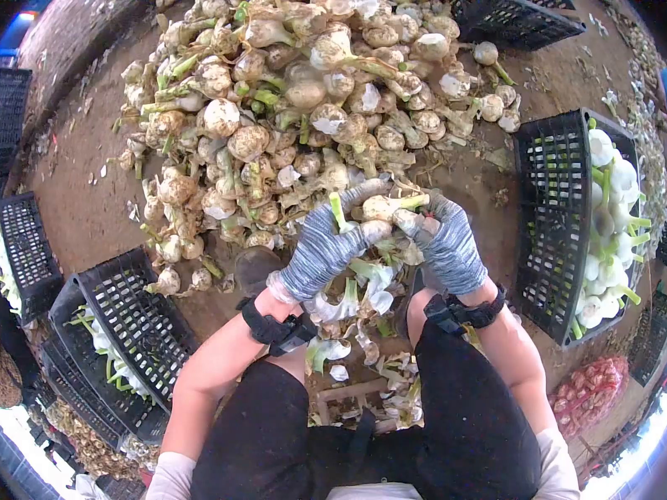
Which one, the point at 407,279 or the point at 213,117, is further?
the point at 407,279

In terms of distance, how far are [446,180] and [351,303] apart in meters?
0.32

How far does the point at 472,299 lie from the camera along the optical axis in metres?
0.27

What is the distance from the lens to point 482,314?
263mm

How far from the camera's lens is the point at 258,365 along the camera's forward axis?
1.081ft

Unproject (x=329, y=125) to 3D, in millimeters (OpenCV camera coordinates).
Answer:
(-4, -164, 310)

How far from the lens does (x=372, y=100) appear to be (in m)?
0.33

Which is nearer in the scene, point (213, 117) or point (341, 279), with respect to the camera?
point (213, 117)

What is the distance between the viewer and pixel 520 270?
0.48 metres

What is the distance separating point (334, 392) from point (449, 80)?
2.352 ft

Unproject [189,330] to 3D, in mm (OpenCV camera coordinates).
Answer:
(-359, 199, 544)

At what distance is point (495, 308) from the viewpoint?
0.26m

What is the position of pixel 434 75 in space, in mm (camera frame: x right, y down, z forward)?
(168, -289, 327)

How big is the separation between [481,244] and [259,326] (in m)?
0.50

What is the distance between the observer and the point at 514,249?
1.603 feet

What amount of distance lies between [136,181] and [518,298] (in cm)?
96.6

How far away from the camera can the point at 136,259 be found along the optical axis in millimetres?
476

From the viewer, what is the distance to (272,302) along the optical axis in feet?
0.89

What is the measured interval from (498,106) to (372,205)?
0.39m

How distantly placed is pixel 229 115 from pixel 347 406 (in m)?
0.71
